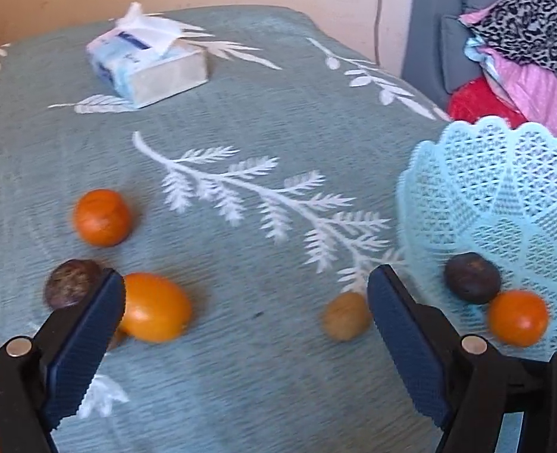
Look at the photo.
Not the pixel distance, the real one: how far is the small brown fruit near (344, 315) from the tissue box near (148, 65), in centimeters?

approx 28.8 cm

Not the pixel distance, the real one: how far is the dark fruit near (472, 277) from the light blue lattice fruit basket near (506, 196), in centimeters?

approx 10.7 cm

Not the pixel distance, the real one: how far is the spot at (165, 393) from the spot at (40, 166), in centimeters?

approx 22.7 cm

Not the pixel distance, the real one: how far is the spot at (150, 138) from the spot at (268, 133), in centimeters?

approx 10.8 cm

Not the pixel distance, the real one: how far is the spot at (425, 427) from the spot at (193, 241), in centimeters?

approx 18.5 cm

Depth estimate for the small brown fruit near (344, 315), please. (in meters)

Looks like 0.191 m.

